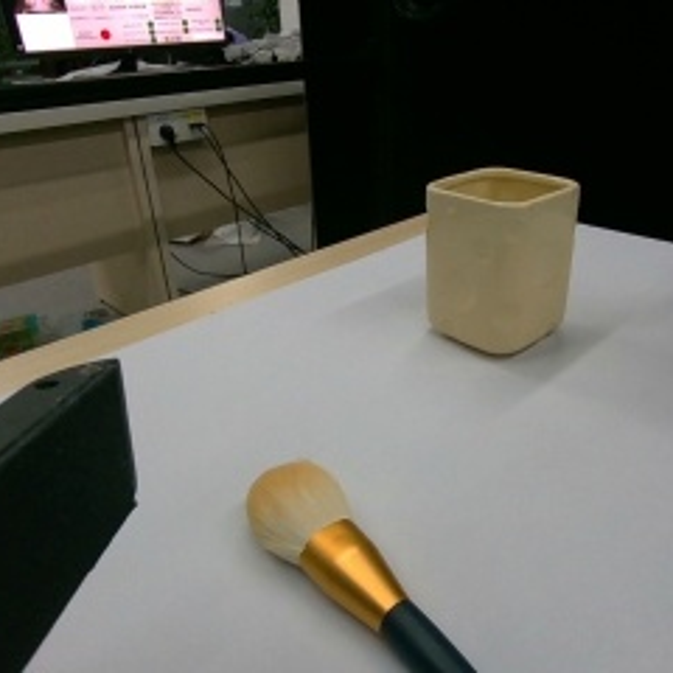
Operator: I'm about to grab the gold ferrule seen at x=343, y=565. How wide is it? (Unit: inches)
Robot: 1.0 inches
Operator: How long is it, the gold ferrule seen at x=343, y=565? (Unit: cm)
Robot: 4.2 centimetres
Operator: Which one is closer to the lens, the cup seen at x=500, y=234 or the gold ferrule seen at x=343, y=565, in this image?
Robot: the gold ferrule
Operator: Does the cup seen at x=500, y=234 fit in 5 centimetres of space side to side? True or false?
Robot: false
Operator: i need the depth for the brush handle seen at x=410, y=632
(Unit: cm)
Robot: 22.2 centimetres
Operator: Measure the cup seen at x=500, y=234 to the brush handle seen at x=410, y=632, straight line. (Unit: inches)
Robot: 9.4 inches
